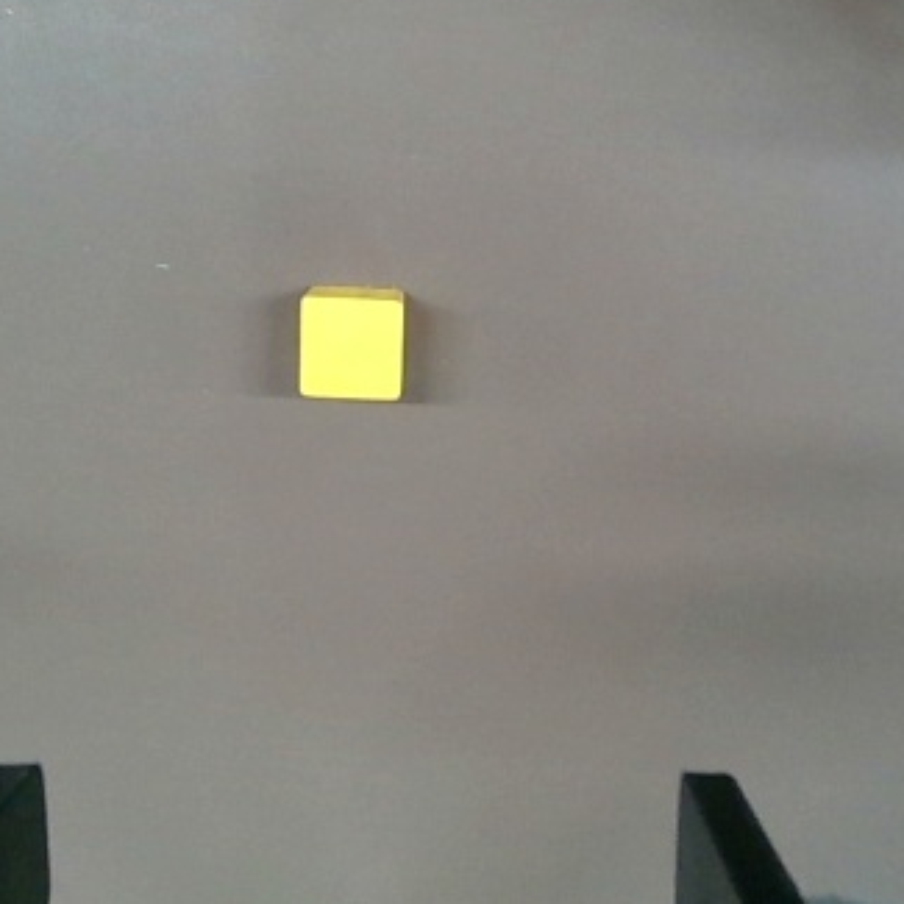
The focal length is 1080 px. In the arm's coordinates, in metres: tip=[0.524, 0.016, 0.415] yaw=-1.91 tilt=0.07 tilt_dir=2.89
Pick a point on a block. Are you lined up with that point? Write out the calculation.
Block: pixel (354, 326)
Where the gripper would land: (410, 371)
Gap right in the picture ≈ -0.026 m
Gap up in the picture ≈ 0.030 m
Picture right, in the arm's axes = (cos(yaw), sin(yaw)) = (cos(-1.91), sin(-1.91)) = (-0.333, -0.943)
Picture up, in the arm's axes = (-sin(yaw), cos(yaw)) = (0.943, -0.333)
Move = gap right × picture right + gap up × picture up = -0.026 × (-0.333, -0.943) + 0.030 × (0.943, -0.333) = (0.037, 0.015) m
Goal = tip + move = (0.524, 0.016) + (0.037, 0.015) = (0.561, 0.031) m
Length of the move = √(0.037² + 0.015²) = 0.040 m
Lined up (within 0.02 m)? 0.040 ≥ 0.02, so no
